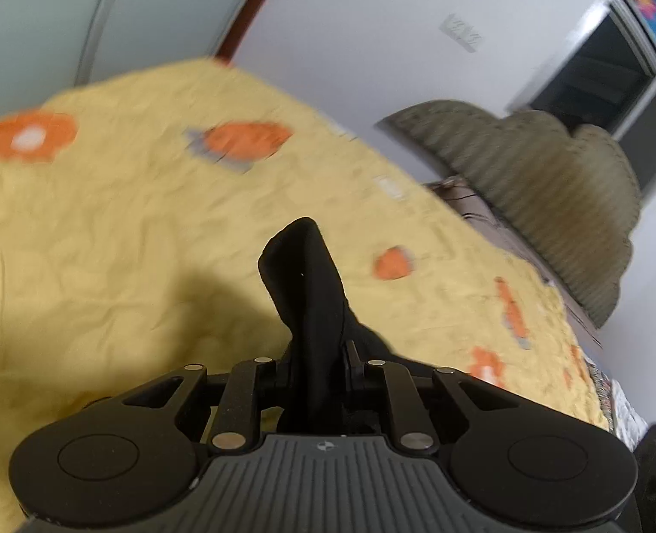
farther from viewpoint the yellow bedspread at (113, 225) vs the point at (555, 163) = The point at (555, 163)
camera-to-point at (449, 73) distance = 41.5 in
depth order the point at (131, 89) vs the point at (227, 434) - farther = The point at (131, 89)
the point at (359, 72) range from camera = 43.8 in
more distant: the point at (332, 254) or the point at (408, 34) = The point at (408, 34)
